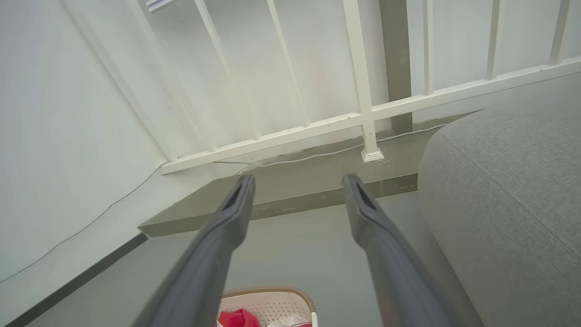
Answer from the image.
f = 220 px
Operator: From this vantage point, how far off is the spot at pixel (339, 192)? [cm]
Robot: 75.1 centimetres.
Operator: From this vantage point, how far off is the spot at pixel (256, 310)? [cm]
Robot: 48.8 centimetres.
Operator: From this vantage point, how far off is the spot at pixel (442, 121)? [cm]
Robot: 90.7 centimetres.
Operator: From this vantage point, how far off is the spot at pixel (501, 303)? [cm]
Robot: 26.8 centimetres.
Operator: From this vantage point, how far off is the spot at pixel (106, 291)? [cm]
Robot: 78.2 centimetres.
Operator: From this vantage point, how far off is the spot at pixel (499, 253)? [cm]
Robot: 26.5 centimetres.
